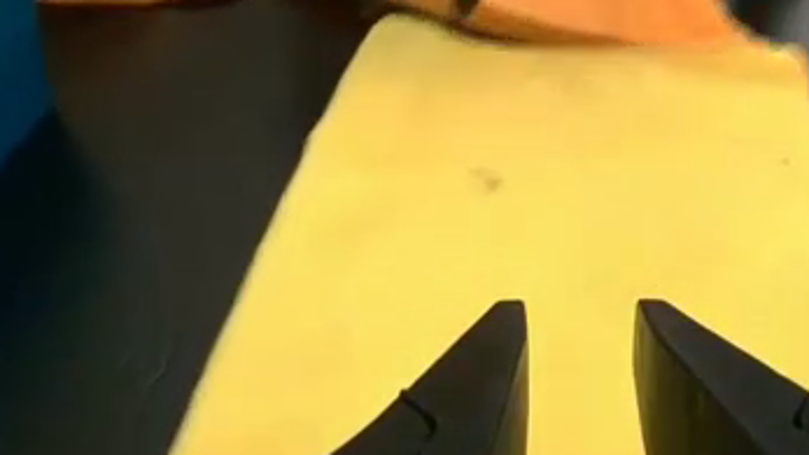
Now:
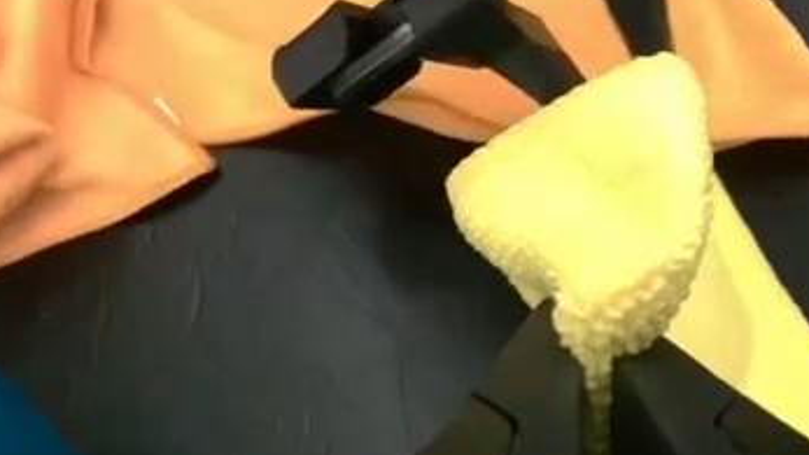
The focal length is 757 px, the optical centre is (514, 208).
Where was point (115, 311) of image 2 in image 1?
[121, 40]
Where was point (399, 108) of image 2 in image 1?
out of view
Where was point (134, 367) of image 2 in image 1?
[115, 68]
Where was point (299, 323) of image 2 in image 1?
[254, 76]
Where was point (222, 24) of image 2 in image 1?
out of view
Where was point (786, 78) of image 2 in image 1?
[702, 32]
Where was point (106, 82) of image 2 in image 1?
out of view
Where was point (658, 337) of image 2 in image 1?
on the gripper
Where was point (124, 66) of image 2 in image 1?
out of view
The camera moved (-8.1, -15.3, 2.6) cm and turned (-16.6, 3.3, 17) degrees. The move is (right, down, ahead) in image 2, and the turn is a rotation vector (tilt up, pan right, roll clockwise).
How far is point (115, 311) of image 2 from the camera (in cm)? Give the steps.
Same point in image 1: (121, 40)
Lens distortion: small
Without the rotation = (121, 40) rotated by (16.6, -3.3, -17) degrees = (-47, -67)
Parallax in y = -67 − 311 = -378 px
Pixels from centre = -67 − 208 = -275 px
Depth = (focal length × move down − pixels from centre × move ahead) / parallax = (757 × (-15.3) − (-275) × 2.6) / (-378) = (-11582.1 − (-715)) / (-378) = -10867.1 / (-378) = 28.7 cm
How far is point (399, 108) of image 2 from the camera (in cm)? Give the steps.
Same point in image 1: out of view, so can't triangulate
Estimated depth ≈ 31.6 cm
